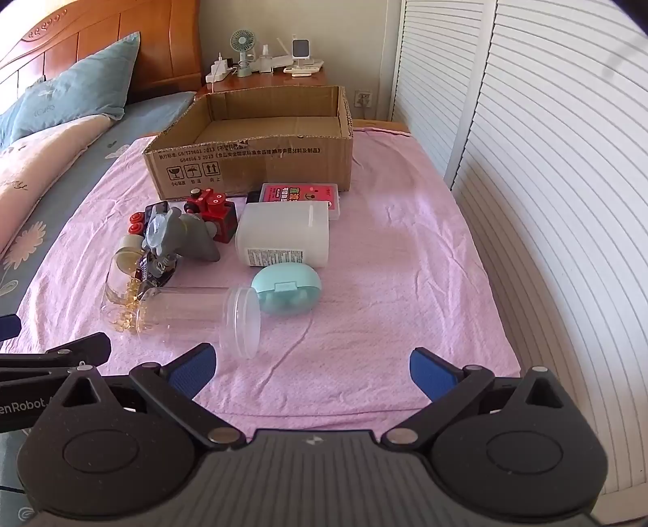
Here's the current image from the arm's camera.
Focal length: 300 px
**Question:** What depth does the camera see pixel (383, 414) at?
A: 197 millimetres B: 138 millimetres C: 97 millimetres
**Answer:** A: 197 millimetres

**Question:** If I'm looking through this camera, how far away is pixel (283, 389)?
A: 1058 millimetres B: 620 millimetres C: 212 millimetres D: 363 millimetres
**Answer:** C: 212 millimetres

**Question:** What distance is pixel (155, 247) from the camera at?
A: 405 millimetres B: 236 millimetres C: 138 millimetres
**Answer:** B: 236 millimetres

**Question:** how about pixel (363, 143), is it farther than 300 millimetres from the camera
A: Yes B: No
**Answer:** A: Yes

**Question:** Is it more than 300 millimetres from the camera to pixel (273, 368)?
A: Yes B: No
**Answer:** B: No

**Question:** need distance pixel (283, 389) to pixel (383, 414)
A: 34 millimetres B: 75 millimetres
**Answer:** B: 75 millimetres

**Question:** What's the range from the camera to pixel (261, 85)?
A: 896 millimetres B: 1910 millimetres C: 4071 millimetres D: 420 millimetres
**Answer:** A: 896 millimetres

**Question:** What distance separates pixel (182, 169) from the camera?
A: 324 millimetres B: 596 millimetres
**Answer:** A: 324 millimetres

